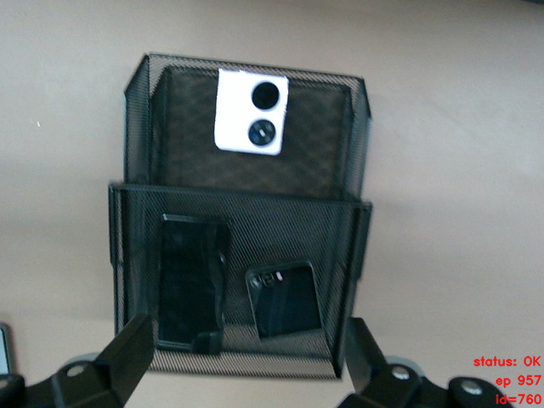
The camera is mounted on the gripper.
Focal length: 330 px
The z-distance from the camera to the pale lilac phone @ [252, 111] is 365 millimeters.
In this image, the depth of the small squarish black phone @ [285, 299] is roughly 350 millimeters.
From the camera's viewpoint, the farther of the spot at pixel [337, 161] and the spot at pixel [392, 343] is the spot at pixel [392, 343].
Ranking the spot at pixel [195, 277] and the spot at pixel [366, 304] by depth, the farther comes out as the spot at pixel [366, 304].
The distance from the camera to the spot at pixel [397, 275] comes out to 508 millimeters.
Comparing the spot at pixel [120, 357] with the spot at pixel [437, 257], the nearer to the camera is the spot at pixel [120, 357].
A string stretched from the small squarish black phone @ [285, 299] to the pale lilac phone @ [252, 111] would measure 208 millimeters.
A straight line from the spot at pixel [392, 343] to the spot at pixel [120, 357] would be 514 millimeters long.
